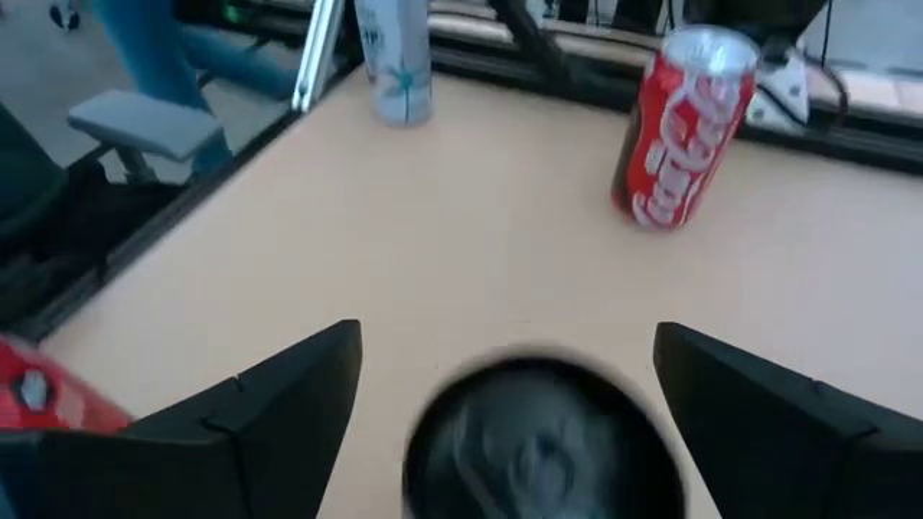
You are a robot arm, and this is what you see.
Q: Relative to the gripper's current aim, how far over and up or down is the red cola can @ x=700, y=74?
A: right 12.1 centimeters, up 6.3 centimeters
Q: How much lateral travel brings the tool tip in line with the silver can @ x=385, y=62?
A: left 7.8 centimeters
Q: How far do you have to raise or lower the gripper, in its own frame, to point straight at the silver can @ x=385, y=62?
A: up 7.5 centimeters
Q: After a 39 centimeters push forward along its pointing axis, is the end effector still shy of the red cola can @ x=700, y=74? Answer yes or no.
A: no
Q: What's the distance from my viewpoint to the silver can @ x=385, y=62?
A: 38.6 centimeters
